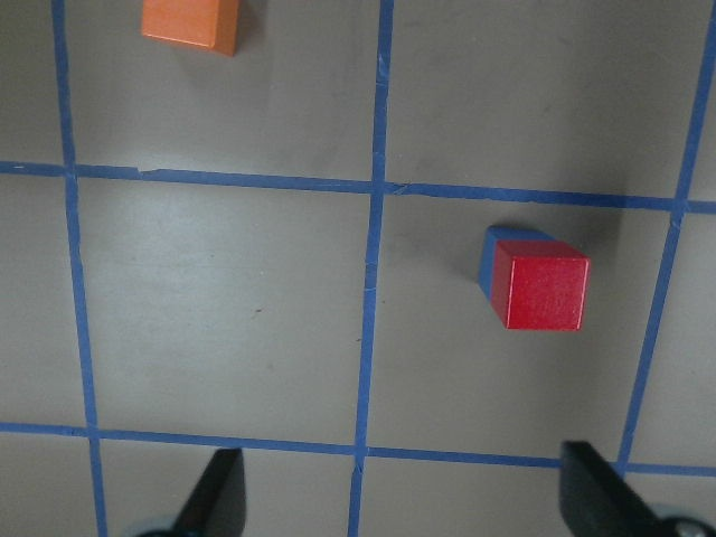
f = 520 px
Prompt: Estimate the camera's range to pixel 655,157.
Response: Approx. 0.402 m

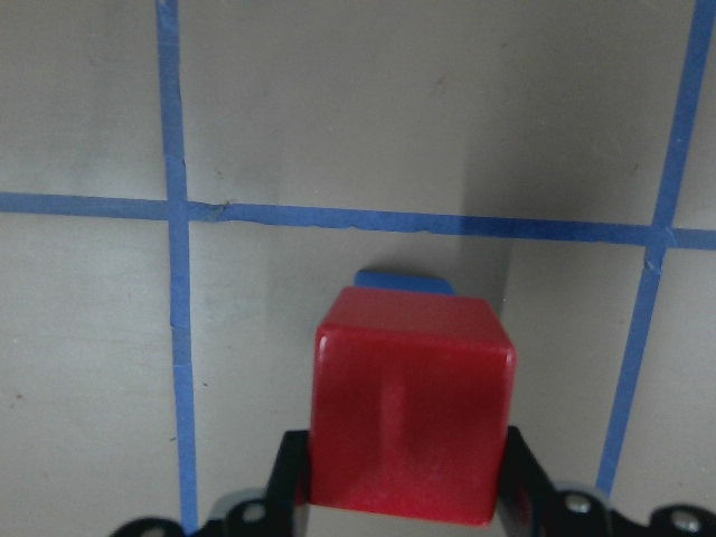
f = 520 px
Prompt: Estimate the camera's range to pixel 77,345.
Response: Approx. 0.280 m

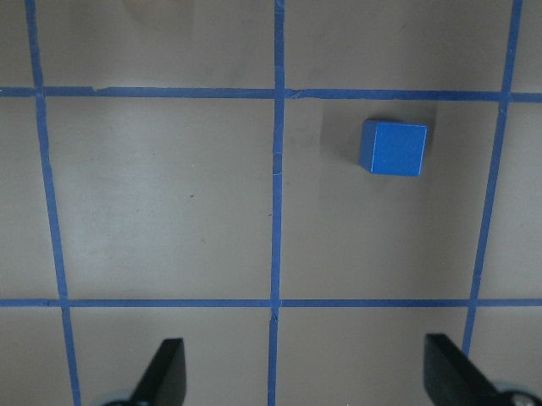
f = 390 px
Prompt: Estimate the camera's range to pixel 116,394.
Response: Approx. 0.493 m

